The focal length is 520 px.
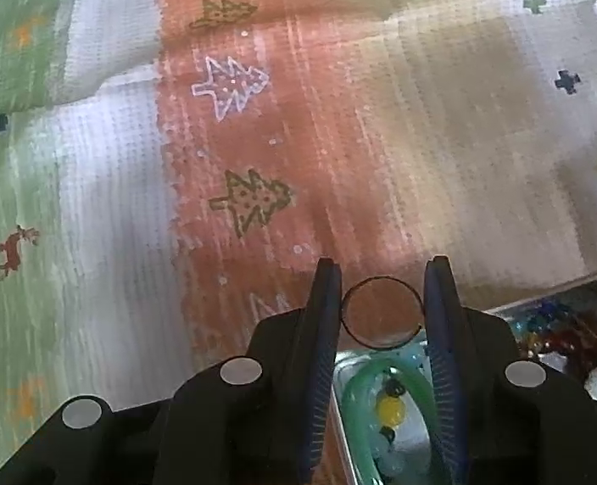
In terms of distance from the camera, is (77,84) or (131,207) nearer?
(131,207)

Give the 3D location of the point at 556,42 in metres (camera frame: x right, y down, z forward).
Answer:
(0.154, -0.117, 0.268)

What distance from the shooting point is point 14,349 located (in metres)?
0.25

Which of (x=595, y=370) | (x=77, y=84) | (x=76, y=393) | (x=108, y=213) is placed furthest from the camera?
(x=77, y=84)

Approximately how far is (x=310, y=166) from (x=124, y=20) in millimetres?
163

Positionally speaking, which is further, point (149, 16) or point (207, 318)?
point (149, 16)

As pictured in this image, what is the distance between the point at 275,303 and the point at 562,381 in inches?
7.06

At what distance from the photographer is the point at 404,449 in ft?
0.74

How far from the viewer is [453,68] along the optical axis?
27.3 cm

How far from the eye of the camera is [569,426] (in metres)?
0.07

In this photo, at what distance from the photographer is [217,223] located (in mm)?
260

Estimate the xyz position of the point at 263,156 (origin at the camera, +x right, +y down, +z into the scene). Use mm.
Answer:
(-19, -45, 271)

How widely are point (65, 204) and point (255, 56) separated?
13.6cm

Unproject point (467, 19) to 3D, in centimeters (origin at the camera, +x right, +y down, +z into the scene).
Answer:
(9.9, -13.1, 27.7)

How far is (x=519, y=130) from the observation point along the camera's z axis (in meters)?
0.26

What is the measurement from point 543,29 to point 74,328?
1.034ft

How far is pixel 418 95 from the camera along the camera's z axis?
0.893ft

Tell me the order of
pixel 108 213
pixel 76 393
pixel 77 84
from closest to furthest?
pixel 76 393 < pixel 108 213 < pixel 77 84

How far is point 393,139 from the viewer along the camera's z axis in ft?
0.88

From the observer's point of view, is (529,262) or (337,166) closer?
(529,262)

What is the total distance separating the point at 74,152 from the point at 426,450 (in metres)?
0.24

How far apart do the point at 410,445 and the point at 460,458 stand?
0.553 ft

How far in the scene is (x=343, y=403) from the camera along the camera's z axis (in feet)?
0.59
